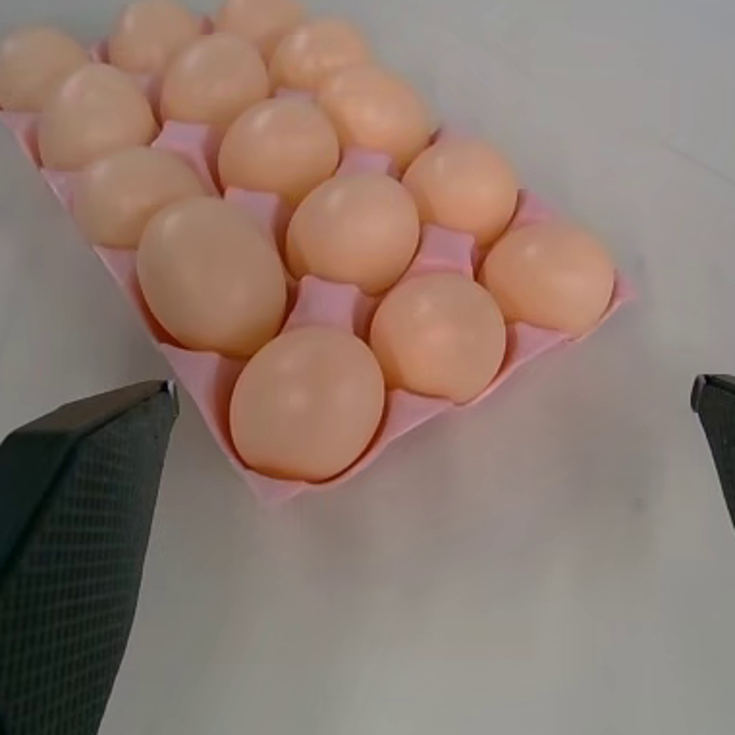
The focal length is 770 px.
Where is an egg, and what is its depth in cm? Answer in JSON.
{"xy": [307, 400], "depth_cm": 19.6}
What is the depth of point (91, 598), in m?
0.073
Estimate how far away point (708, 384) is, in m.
0.103
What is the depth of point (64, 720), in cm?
6.7
